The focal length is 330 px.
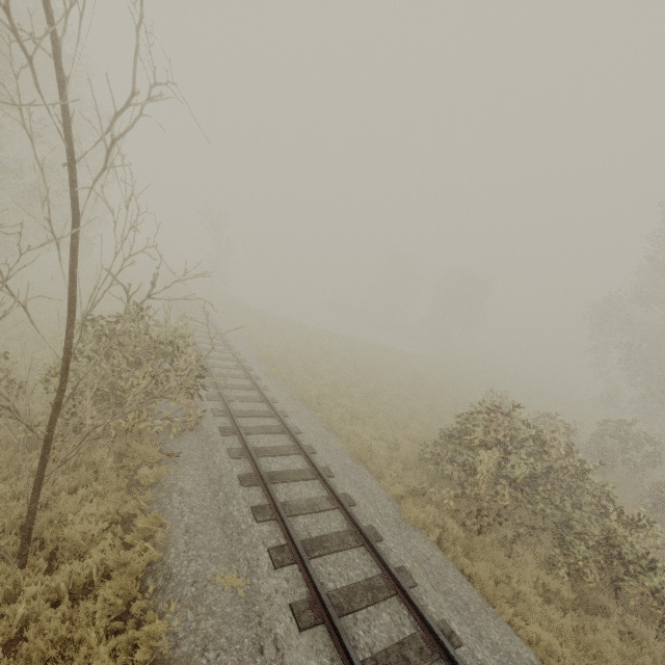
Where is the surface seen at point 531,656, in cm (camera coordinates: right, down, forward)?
(345, 560, 576)

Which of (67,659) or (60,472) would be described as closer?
(67,659)

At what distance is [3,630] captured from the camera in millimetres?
4133

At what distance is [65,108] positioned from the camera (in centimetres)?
374

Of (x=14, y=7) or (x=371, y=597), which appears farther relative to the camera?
(x=14, y=7)

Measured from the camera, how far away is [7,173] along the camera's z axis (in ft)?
40.4

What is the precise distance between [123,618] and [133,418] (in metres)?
3.40

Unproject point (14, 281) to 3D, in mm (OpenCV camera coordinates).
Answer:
(-16866, -2724, 17609)

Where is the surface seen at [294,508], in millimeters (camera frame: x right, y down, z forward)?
(-815, 3784, 7145)

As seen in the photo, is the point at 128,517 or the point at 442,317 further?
the point at 442,317

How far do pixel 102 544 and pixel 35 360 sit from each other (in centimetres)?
820

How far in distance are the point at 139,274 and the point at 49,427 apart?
29062 millimetres

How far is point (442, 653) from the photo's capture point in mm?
5070

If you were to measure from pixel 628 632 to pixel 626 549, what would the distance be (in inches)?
69.8

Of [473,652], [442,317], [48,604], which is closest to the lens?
[48,604]

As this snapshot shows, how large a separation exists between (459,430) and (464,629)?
17.2 feet

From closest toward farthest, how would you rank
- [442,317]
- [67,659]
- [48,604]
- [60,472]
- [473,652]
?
[67,659] → [48,604] → [473,652] → [60,472] → [442,317]

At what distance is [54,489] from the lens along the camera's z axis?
6.50m

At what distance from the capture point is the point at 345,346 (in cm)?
2711

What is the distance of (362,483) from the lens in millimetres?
9102

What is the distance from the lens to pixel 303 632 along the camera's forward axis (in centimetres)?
486

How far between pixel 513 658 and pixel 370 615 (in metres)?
2.57

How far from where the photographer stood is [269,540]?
20.4 ft
